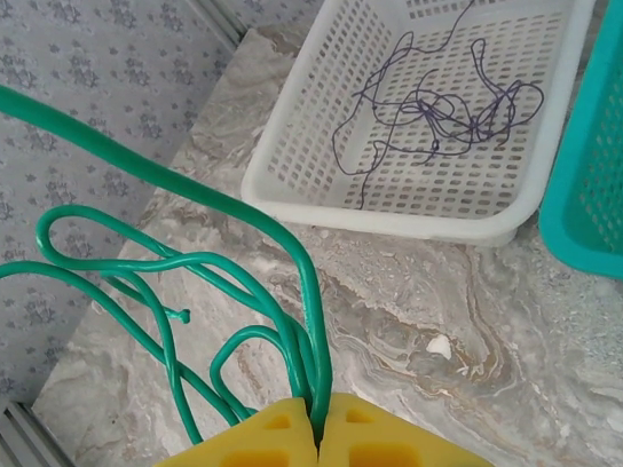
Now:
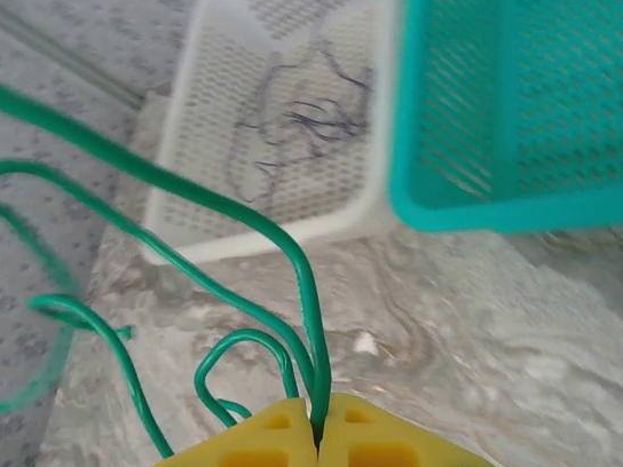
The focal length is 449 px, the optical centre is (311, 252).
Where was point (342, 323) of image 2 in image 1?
[421, 320]
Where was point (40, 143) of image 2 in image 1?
[135, 50]
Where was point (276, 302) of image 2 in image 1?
[352, 279]
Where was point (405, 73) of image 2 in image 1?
[587, 105]
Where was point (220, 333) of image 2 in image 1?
[284, 292]
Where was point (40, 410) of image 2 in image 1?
[71, 309]
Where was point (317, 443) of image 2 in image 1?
on the gripper
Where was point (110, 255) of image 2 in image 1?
hidden
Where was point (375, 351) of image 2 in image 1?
[448, 356]
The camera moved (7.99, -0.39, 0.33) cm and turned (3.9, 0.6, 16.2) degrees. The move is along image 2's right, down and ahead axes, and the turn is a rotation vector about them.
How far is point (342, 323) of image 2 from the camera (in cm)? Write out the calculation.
Match in image 1: (421, 320)
Lens distortion: small
Corrected for the turn = (421, 320) rotated by (-3.9, -0.6, -16.2) degrees = (436, 318)
Shift in x = 436 - 342 = 94 px
Pixels from centre = 436 - 311 = 125 px
Depth = (focal length * move right - pixels from centre * move ahead) / shift = (449 * 7.99 - 125 * 0.33) / 94 = (3587.51 - 41.25) / 94 = 3546.26 / 94 = 37.7 cm
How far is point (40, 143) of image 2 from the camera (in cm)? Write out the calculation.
Match in image 1: (135, 50)
Lens distortion: small
Corrected for the turn = (135, 50) rotated by (-3.9, -0.6, -16.2) degrees = (90, 140)
Shift in x = 90 - 40 = 50 px
Pixels from centre = 90 - 311 = -221 px
Depth = (focal length * move right - pixels from centre * move ahead) / shift = (449 * 7.99 - (-221) * 0.33) / 50 = (3587.51 - (-72.93)) / 50 = 3660.44 / 50 = 73.2 cm
